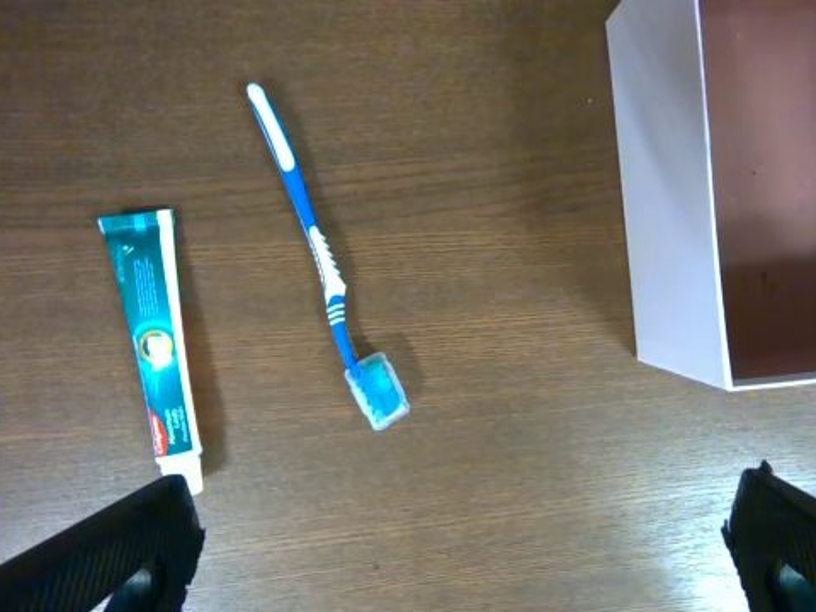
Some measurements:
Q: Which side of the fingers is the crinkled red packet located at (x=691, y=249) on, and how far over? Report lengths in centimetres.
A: I can't find the crinkled red packet in this picture.
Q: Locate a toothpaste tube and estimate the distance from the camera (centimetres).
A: (x=152, y=340), 27.0 centimeters
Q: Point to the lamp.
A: I don't see any lamp in this image.
